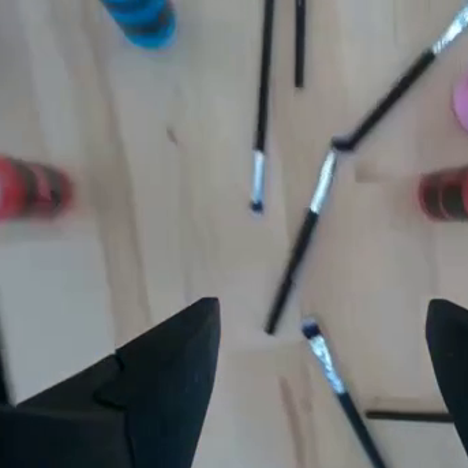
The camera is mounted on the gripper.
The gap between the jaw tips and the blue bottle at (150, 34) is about twenty-two centimetres.
